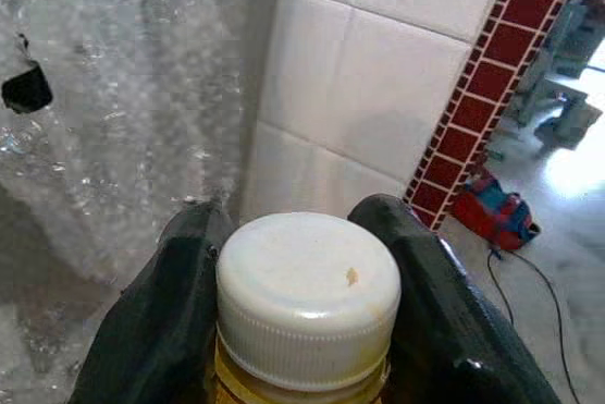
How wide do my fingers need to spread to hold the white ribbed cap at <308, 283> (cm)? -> 2.6 centimeters
